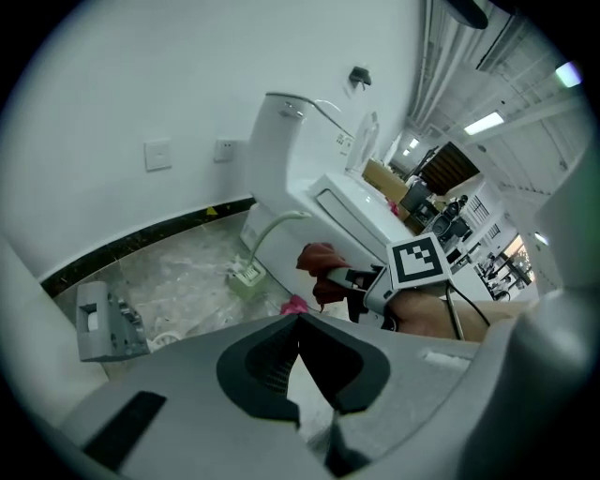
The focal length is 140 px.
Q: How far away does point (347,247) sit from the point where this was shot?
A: 31.7 centimeters
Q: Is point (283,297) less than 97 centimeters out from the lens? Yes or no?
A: Yes
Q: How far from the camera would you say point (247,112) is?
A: 41.8 centimeters
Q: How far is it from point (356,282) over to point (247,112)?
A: 66.3 centimeters
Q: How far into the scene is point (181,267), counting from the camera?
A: 44.8 centimeters
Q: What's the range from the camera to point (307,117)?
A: 28.0 centimeters
